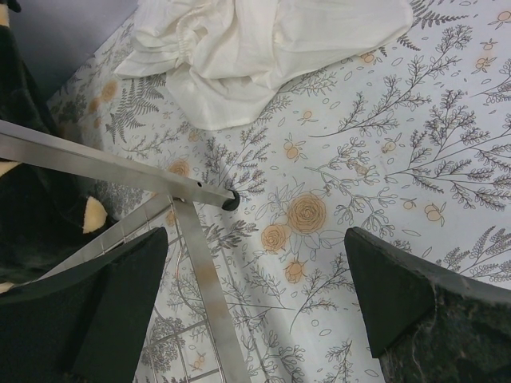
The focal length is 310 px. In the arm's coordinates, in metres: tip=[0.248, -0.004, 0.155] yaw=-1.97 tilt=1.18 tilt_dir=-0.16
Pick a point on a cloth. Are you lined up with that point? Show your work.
Cloth: pixel (227, 53)
Spot straight below the gripper: (343, 252)
Error right in the picture ≈ -0.101 m
Error up in the picture ≈ 0.217 m
Picture right, in the arm's axes = (cos(yaw), sin(yaw)) = (cos(-1.97), sin(-1.97)) = (-0.389, -0.921)
Picture up, in the arm's axes = (-sin(yaw), cos(yaw)) = (0.921, -0.389)
Move = error right × picture right + error up × picture up = -0.101 × (-0.389, -0.921) + 0.217 × (0.921, -0.389) = (0.239, 0.009) m
Target = tip + move = (0.248, -0.004) + (0.239, 0.009) = (0.487, 0.005) m
Distance to move = √(0.239² + 0.009²) = 0.239 m
Lined up (within 0.02 m)? 0.239 ≥ 0.02, so no
